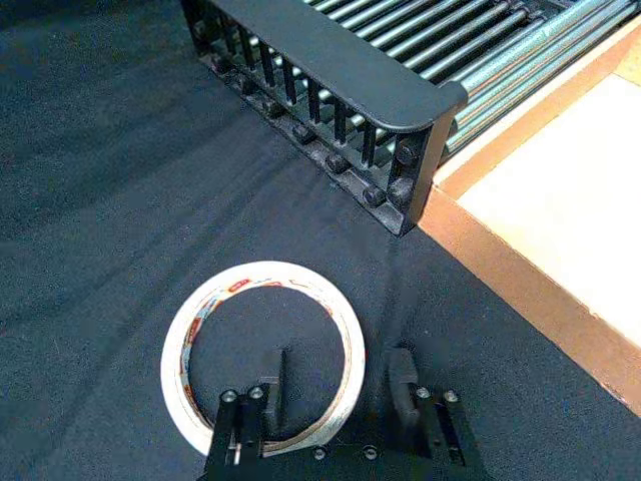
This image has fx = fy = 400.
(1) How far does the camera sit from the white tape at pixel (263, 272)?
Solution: 20.0 centimetres
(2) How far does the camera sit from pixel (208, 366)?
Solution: 18.6 centimetres
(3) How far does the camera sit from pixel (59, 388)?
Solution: 18.4 centimetres
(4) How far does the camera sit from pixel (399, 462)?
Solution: 11.5 centimetres
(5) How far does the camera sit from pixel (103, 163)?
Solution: 25.4 centimetres
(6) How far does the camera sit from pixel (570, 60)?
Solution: 22.1 centimetres
